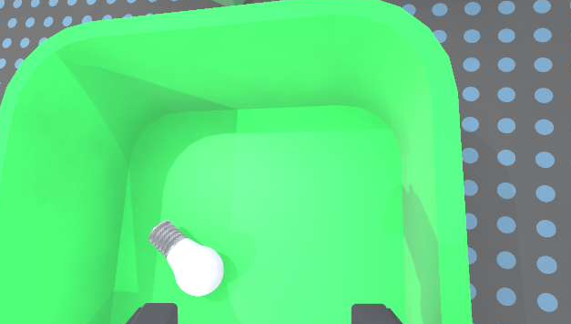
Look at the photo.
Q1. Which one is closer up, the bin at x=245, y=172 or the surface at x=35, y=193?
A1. the surface at x=35, y=193

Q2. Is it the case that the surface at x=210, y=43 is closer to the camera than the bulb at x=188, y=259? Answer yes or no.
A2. yes

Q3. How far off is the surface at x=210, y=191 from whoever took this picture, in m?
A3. 0.196 m

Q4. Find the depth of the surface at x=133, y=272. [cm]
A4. 19.3 cm

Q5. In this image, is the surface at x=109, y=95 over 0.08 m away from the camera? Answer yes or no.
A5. yes

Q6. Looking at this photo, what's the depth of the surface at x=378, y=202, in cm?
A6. 18.0 cm

